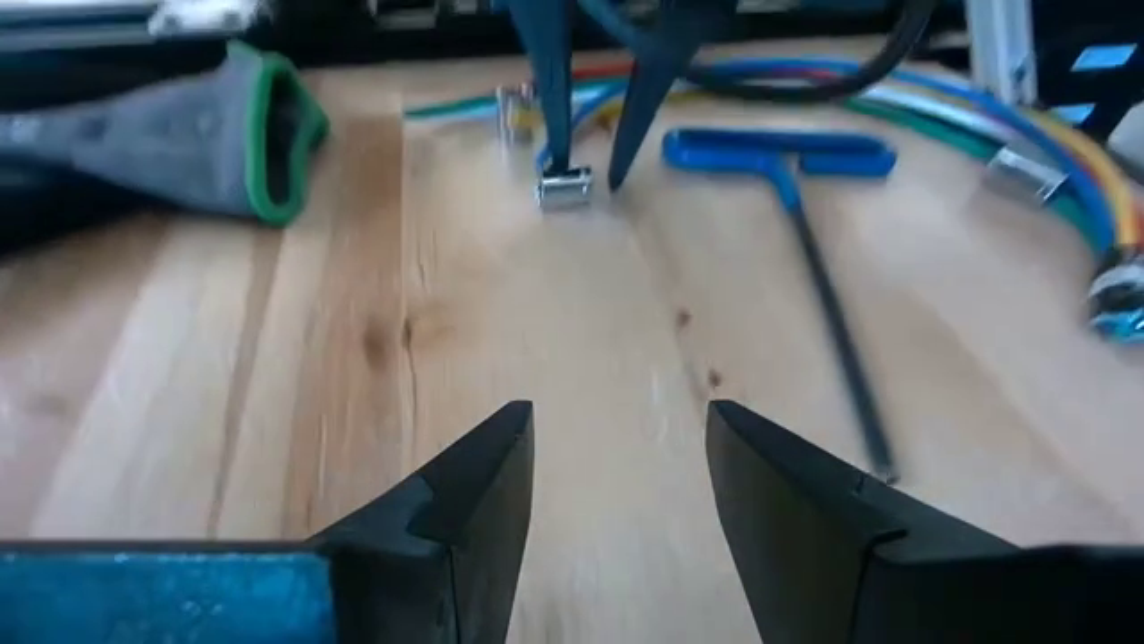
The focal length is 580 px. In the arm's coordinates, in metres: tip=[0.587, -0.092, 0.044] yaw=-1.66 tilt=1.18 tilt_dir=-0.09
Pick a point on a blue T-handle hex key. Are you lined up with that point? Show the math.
Blue T-handle hex key: pixel (783, 176)
Going straight down, the gripper lands at: (619, 539)
Offset right in the image: about 0.078 m
Offset up in the image: about 0.155 m
Image right, in the arm's axes = (cos(yaw), sin(yaw)) = (cos(-1.66), sin(-1.66)) = (-0.089, -0.996)
Image up, in the arm's axes = (-sin(yaw), cos(yaw)) = (0.996, -0.089)
Move = offset right * image right + offset up * image up = 0.078 * (-0.089, -0.996) + 0.155 * (0.996, -0.089) = (0.147, -0.091) m
Target = tip + move = (0.587, -0.092) + (0.147, -0.091) = (0.734, -0.183) m
Length of the move = sqrt(0.147^2 + (-0.091)^2) = 0.173 m
Lined up (within 0.02 m)? 0.173 >= 0.02, so no
